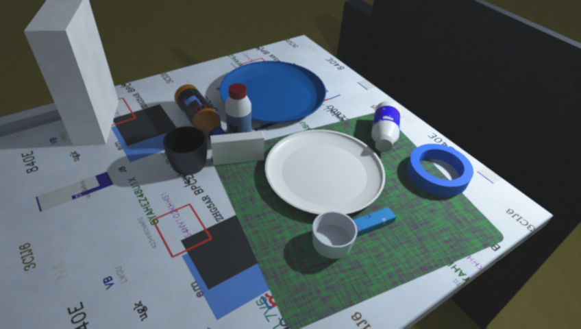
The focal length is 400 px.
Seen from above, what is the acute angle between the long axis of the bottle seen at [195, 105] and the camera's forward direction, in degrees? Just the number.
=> 36
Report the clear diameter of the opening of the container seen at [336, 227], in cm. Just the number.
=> 6
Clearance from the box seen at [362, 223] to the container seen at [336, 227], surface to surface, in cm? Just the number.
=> 1
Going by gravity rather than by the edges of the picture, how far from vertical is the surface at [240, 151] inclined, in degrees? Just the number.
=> 0
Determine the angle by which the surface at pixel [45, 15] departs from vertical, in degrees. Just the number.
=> 90
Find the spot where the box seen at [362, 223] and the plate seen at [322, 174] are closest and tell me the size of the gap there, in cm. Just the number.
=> 1
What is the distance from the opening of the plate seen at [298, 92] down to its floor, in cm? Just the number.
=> 2
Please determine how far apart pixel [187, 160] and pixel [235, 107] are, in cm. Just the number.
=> 12
